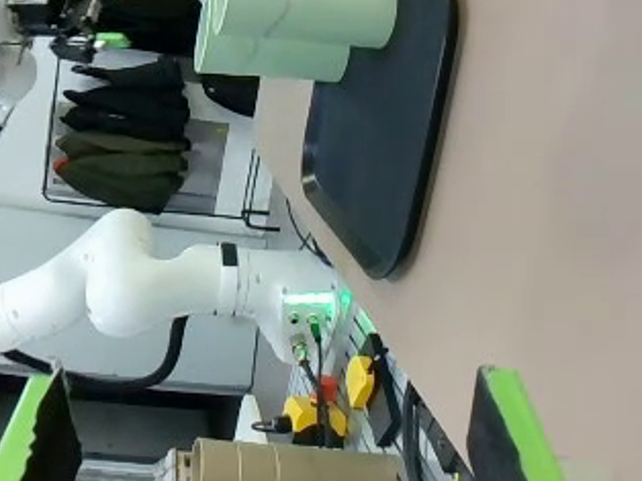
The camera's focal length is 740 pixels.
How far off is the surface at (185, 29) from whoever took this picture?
4045 mm
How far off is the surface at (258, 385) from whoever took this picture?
4913 mm
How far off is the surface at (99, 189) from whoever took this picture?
4241 mm
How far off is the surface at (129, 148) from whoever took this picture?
4176 mm
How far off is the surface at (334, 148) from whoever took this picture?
810 mm
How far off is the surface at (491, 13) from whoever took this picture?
491 mm
